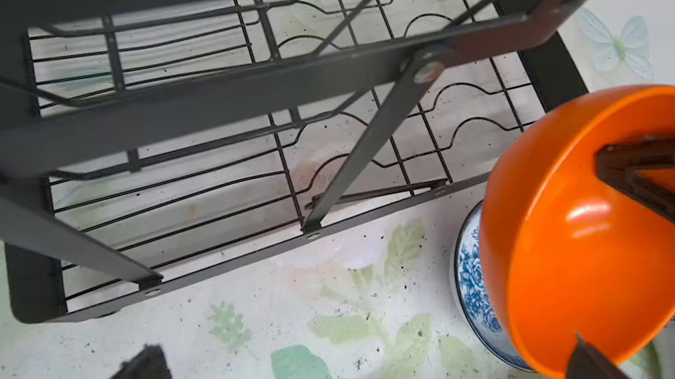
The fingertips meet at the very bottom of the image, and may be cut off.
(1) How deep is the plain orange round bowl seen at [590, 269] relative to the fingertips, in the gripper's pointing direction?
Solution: Estimated 3.7 in.
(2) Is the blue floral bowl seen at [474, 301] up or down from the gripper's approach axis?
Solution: In the gripper's frame, the vertical direction toward the blue floral bowl seen at [474, 301] is down.
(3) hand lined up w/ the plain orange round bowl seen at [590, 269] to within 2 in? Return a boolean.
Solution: False
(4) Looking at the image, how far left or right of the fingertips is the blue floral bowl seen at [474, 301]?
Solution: 3.3 in right to line up with the blue floral bowl seen at [474, 301].
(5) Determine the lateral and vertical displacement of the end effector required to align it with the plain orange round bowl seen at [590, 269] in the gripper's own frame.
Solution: To line the gripper up with the plain orange round bowl seen at [590, 269] in its own frame, it should move 4.5 in right and 2.4 in down.
